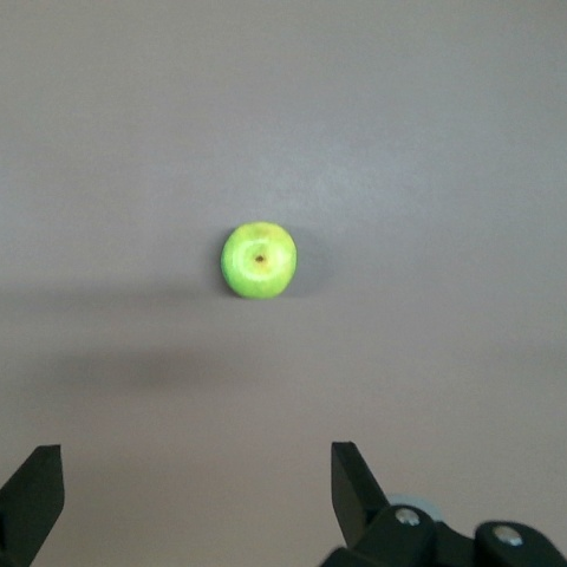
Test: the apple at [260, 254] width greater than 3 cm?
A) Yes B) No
A) Yes
